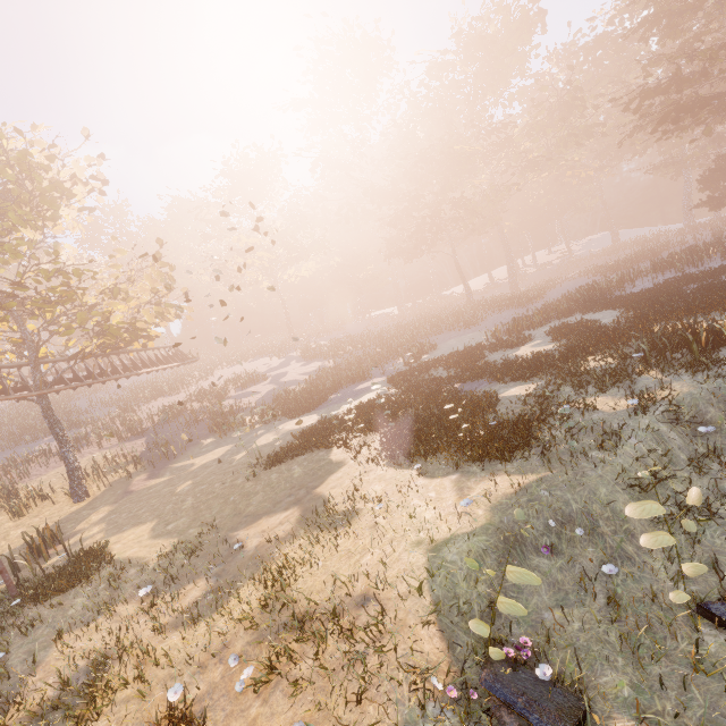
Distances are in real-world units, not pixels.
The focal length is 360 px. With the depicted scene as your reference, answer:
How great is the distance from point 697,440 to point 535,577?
681 centimetres

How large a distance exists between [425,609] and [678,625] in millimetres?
3488

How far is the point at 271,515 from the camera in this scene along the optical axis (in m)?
11.7

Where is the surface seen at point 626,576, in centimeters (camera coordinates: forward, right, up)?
(597, 434, -352)

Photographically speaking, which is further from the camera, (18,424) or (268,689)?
(18,424)

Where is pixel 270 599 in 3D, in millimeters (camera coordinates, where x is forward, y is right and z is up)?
(7547, -1922, -4917)

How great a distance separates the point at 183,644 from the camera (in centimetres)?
745

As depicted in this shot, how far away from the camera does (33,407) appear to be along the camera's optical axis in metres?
44.1

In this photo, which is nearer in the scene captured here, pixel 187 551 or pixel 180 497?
pixel 187 551

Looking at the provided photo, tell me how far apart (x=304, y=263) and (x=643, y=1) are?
171ft

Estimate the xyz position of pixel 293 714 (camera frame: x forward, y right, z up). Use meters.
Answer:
(5.45, -1.05, -5.27)

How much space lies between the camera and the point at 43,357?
23.7 meters

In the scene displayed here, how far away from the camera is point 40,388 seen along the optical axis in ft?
65.7

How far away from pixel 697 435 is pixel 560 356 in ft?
21.7

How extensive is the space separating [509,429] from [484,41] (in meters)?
54.4

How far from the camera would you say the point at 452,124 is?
148ft

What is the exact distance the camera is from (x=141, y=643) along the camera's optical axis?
25.2ft

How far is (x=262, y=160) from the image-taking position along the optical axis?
46562 mm

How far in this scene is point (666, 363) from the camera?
10.8 metres

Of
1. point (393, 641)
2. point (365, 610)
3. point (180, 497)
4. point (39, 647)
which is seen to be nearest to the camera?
point (393, 641)

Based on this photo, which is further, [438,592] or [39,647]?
[39,647]

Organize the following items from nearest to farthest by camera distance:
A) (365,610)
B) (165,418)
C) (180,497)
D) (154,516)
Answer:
1. (365,610)
2. (165,418)
3. (154,516)
4. (180,497)

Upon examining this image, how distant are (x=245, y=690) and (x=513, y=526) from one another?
18.4ft
